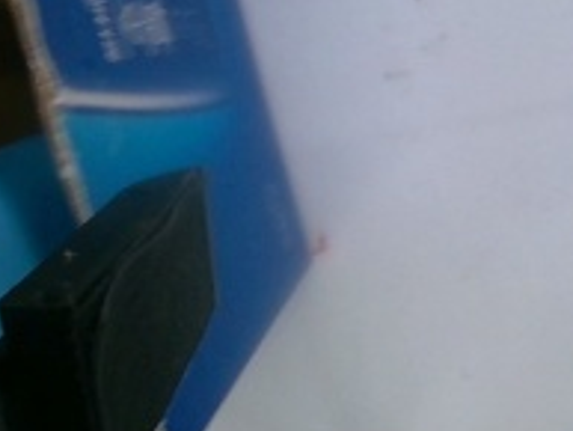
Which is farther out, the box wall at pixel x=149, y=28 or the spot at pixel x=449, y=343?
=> spot at pixel x=449, y=343
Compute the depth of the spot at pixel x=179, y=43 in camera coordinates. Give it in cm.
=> 23.3
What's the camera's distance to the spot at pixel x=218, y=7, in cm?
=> 27.6
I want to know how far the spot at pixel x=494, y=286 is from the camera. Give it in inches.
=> 12.5
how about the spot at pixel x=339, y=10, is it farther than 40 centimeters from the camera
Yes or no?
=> No.
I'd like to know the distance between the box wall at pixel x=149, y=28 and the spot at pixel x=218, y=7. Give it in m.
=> 0.069
